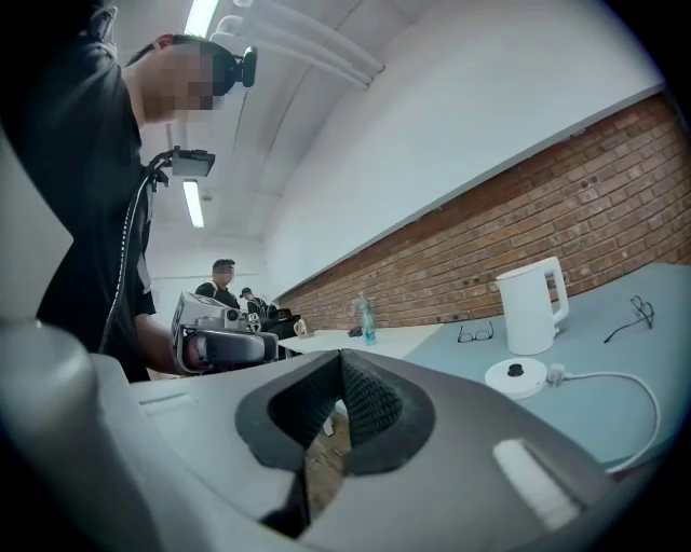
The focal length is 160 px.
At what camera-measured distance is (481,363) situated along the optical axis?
34.0 centimetres

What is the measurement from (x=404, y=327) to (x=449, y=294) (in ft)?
1.274

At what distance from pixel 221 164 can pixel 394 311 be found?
9.113ft

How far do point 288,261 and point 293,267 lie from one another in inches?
8.13

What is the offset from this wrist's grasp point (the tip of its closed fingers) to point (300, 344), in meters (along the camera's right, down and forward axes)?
(-0.359, 0.567, 1.169)

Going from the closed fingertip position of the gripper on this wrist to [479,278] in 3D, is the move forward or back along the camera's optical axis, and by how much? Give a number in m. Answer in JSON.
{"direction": "forward", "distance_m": 0.616}

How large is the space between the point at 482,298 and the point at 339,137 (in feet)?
5.943

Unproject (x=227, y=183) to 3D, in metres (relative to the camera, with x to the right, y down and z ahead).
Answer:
(-1.828, -1.363, 2.051)

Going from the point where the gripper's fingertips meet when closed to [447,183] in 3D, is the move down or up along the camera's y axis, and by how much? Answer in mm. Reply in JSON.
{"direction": "up", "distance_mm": 506}

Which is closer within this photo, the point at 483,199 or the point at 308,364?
the point at 308,364

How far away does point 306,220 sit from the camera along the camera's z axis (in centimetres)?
197.8

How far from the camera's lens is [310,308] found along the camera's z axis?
2.271 m

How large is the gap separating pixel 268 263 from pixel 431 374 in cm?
391.9

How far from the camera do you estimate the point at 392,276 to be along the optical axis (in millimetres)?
1177

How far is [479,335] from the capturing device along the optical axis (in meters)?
0.517

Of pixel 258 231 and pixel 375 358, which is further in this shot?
pixel 258 231

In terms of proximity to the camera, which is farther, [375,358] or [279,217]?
[279,217]

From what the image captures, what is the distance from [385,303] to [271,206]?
2872 mm

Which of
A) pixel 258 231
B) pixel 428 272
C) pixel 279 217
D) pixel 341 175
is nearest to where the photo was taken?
pixel 428 272

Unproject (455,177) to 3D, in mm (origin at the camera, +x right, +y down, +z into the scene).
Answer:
(564, -477, 670)

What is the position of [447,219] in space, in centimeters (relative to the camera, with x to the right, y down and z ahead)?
(60.9, -30.4, 84.7)

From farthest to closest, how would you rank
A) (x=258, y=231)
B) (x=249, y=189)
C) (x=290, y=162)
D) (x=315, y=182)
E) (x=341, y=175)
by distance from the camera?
(x=258, y=231) > (x=249, y=189) > (x=290, y=162) > (x=315, y=182) > (x=341, y=175)

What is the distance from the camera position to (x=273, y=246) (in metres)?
3.156

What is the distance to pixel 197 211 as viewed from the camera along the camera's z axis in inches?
80.63

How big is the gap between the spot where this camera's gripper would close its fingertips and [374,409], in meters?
0.049

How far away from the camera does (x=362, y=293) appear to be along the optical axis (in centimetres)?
143.2

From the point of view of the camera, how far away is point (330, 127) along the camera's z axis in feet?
4.855
